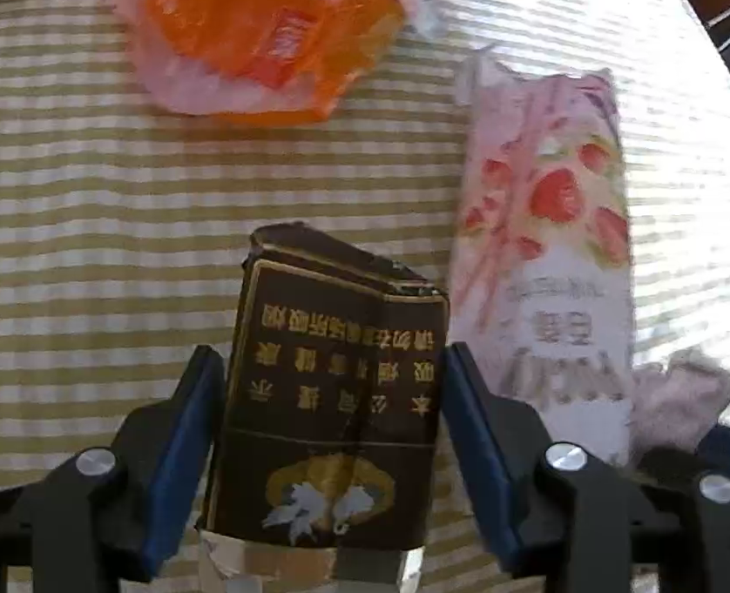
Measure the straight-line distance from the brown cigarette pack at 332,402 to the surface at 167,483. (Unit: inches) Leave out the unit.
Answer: 1.6
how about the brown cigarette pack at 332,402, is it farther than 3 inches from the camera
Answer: Yes
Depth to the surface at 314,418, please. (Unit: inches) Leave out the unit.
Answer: 4.2
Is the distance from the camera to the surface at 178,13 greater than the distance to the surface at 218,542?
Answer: Yes
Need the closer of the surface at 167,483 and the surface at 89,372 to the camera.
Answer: surface at 167,483
